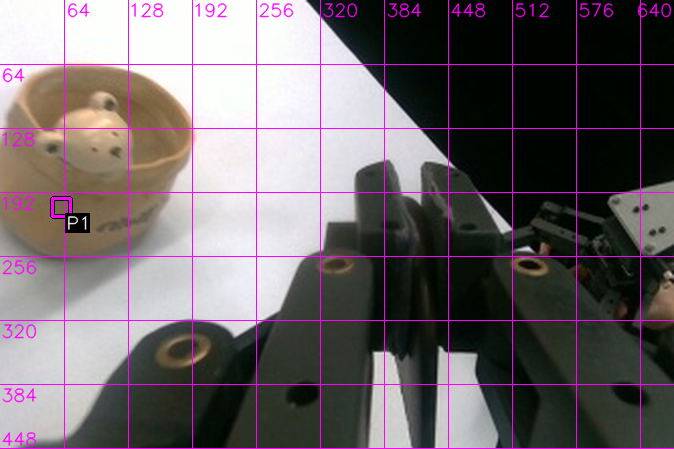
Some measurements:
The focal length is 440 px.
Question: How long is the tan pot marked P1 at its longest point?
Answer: 4.2 inches

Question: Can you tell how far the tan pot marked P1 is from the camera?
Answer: 8.2 inches

